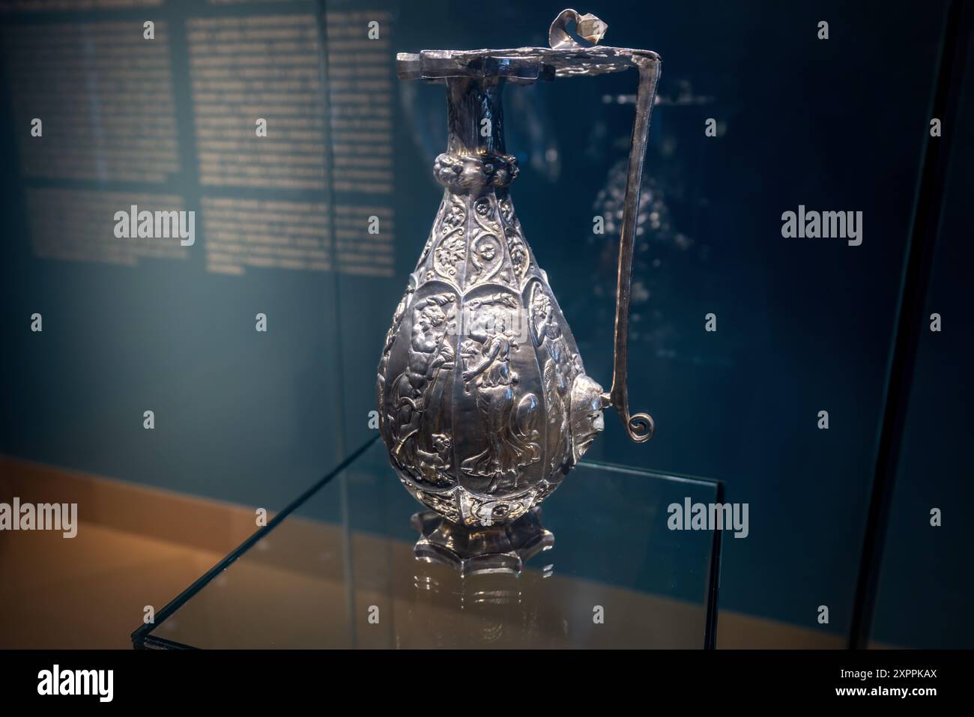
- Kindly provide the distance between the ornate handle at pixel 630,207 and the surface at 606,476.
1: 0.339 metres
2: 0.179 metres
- 1
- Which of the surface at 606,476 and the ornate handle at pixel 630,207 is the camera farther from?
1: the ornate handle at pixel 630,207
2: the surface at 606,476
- 2
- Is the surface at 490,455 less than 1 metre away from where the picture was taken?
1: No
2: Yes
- 2
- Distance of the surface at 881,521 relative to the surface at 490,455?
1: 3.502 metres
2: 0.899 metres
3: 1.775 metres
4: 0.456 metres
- 4
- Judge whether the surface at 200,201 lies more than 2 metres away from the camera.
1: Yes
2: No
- 2
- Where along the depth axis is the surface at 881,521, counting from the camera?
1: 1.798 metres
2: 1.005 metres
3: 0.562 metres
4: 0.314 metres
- 2
